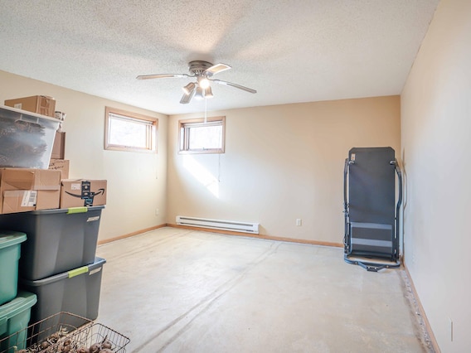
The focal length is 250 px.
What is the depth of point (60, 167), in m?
2.518
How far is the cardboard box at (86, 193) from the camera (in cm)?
190.3
